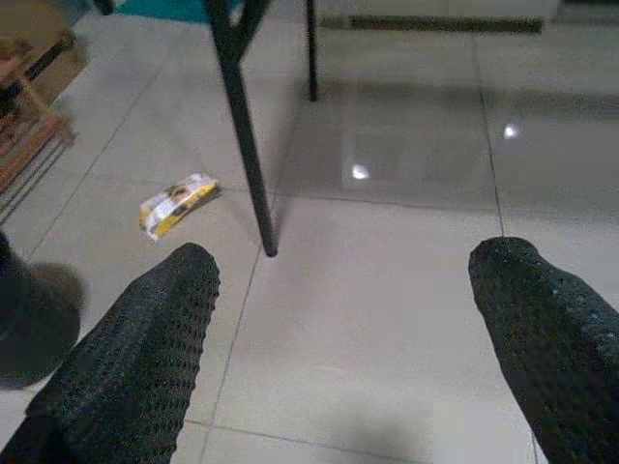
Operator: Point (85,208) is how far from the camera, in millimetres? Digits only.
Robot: 1004
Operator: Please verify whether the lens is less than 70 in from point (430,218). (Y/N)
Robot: Y
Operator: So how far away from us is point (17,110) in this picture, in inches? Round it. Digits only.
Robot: 44
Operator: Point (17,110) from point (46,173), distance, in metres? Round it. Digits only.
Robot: 0.22
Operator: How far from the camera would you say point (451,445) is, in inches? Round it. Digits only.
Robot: 26
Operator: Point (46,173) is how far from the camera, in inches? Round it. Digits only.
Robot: 43
